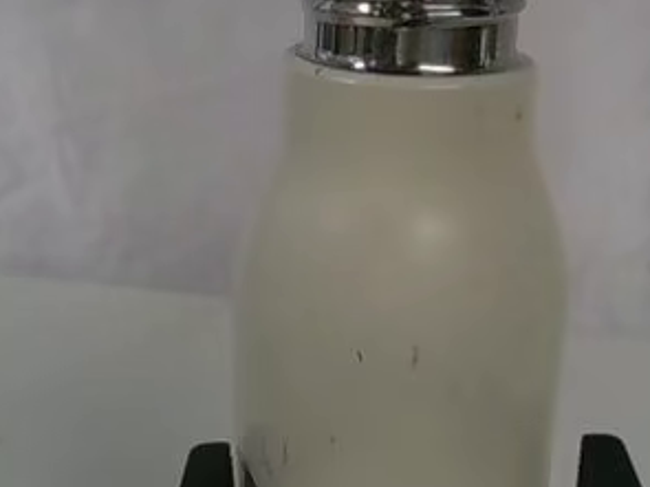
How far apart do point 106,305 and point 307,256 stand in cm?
39.0

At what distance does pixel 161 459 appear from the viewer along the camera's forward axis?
1.265 feet

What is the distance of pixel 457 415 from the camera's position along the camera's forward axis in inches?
6.17

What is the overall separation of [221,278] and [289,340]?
0.45 meters

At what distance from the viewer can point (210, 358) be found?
0.47 metres

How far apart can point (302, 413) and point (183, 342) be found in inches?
12.93

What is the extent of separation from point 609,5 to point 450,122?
0.40m

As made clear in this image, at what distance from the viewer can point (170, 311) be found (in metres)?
0.51

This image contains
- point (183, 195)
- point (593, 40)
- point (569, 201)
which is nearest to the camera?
point (593, 40)

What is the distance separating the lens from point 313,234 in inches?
5.85

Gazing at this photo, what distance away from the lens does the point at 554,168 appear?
0.53m

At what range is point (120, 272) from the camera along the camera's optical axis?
619 mm

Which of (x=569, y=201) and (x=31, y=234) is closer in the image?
(x=569, y=201)

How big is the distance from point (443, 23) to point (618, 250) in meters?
0.44

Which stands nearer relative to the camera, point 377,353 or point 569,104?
point 377,353

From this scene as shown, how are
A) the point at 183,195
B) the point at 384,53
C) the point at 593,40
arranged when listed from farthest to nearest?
the point at 183,195 → the point at 593,40 → the point at 384,53

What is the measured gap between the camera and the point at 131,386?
439 millimetres

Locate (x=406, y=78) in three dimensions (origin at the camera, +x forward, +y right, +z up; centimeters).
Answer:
(13.2, 1.3, 2.6)

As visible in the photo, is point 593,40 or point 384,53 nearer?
point 384,53

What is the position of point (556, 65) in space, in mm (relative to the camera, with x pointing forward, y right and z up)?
(504, 138, 106)

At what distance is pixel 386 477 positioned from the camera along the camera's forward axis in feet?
0.52

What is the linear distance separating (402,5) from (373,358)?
0.06 m

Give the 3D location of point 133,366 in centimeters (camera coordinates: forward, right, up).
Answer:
(45.7, -9.8, -6.3)
